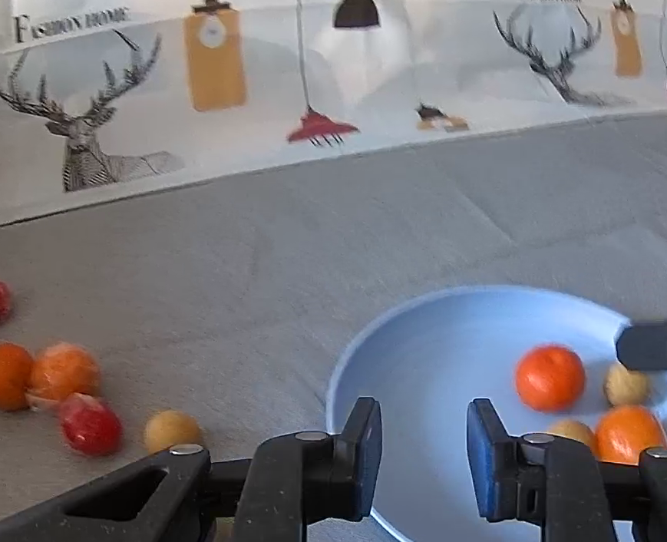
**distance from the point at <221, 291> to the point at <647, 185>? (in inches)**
Estimated: 16.8 in.

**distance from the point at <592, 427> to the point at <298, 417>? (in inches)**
Estimated: 6.1 in.

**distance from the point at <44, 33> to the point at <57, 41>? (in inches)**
Estimated: 0.7 in.

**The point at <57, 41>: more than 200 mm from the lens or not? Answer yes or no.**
Yes

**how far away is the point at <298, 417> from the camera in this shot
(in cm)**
That's 29.3 cm.

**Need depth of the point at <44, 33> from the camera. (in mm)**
It's about 512 mm away.

